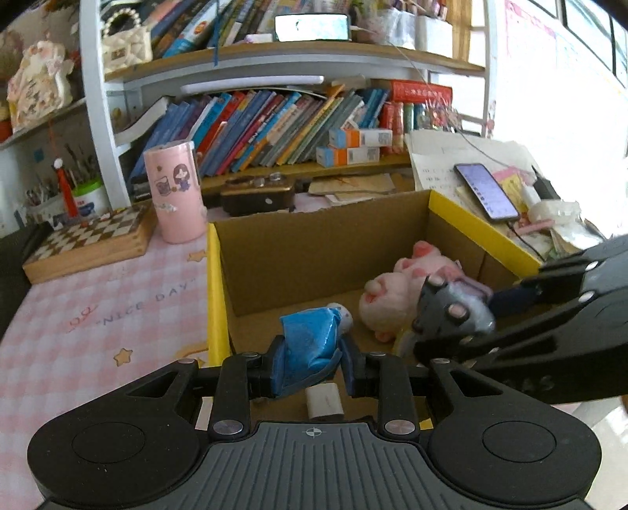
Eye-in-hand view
Would the crumpled blue packet at x=309, y=345 be more than 9 cm from the camera in this shot? Return a boolean.
True
How far into the scene is the wooden chessboard box at x=90, y=243, counting from the camera, in cm?
39.0
the depth at the cartoon girl at x=182, y=175, in cm?
40.7
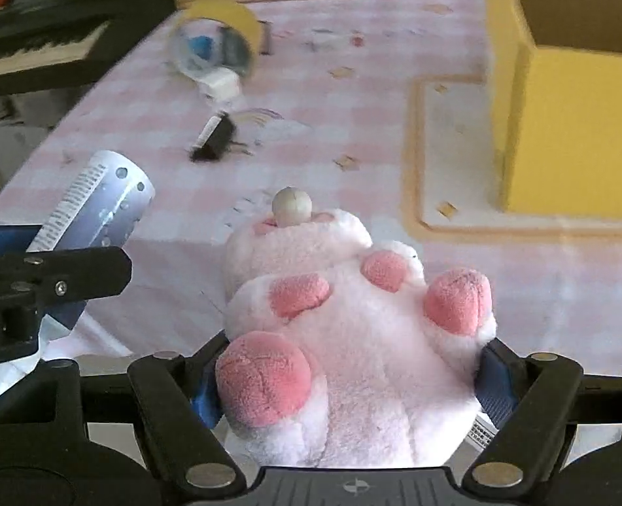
Would the point at x=240, y=146 be more than 50 cm from the camera in this shot? Return a boolean.
False
How far into the scene is the pink plush toy at x=352, y=332, counting from the camera, in cm?
11.1
the depth at the black binder clip at x=214, y=139, in cm?
37.3
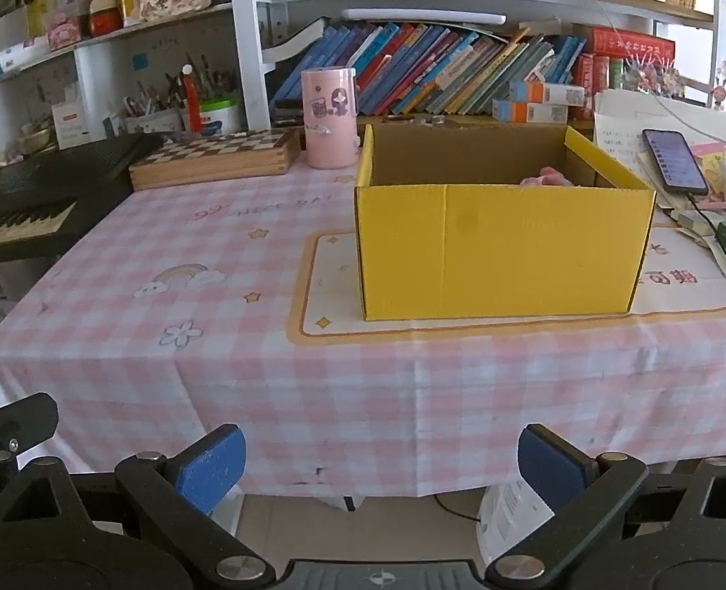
Would the point at x=205, y=89 be more than 50 cm from the camera in this shot? Return a boolean.
True
How far into the scene is the tabletop at x=99, y=358, counting from the camera, in cm?
38.1
the depth at the dark smartphone at x=673, y=159, in cm?
60.1
